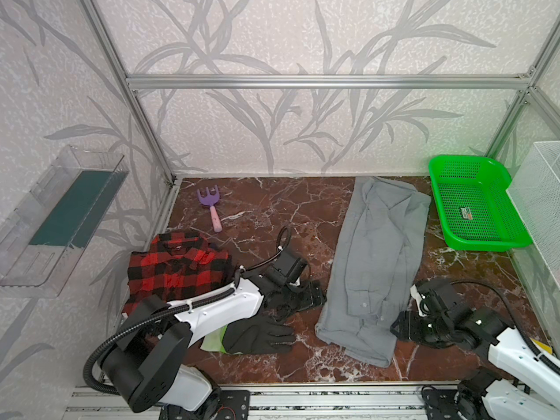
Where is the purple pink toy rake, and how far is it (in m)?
(210, 199), 1.175 m
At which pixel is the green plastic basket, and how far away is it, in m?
(477, 209), 1.144 m
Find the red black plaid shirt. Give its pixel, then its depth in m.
(186, 260), 0.927 m
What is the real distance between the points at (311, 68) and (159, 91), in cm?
48.0
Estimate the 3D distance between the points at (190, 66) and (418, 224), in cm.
87.3
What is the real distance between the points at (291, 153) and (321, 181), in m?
0.157
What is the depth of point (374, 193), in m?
1.167
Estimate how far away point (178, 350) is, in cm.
44.0
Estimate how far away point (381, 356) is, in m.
0.826
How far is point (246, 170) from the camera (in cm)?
128.4
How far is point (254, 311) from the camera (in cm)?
61.5
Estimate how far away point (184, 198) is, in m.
1.189
